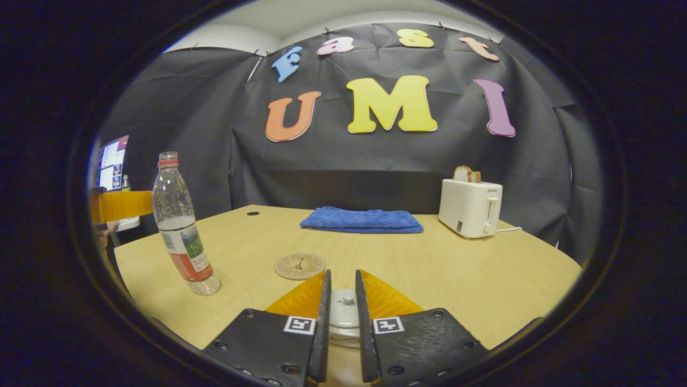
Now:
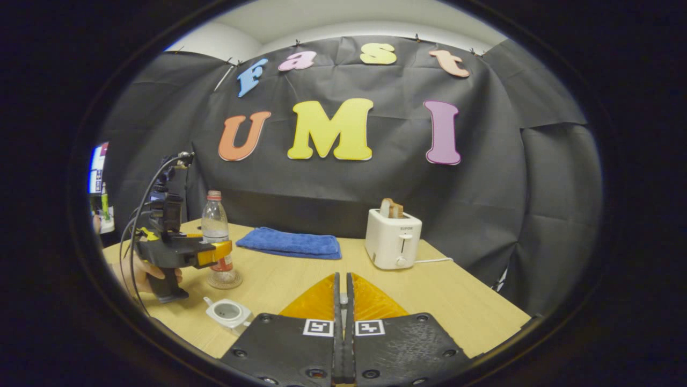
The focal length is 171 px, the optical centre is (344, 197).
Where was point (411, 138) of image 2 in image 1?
[470, 111]
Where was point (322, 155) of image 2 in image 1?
[386, 127]
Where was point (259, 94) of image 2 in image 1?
[302, 77]
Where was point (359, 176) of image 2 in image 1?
[427, 147]
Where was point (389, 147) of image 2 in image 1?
[452, 119]
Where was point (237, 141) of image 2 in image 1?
[287, 121]
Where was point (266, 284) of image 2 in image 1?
[355, 262]
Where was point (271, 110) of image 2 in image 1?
[320, 90]
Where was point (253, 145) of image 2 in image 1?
[307, 124]
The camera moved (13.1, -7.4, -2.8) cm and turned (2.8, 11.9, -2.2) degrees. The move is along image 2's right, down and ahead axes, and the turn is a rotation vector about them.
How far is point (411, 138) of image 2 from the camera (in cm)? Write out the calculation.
Same point in image 1: (470, 111)
Lens distortion: too large to triangulate
Depth by eye: about 56.2 cm
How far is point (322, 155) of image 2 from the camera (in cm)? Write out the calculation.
Same point in image 1: (386, 127)
Lens distortion: too large to triangulate
Depth by eye: about 63.8 cm
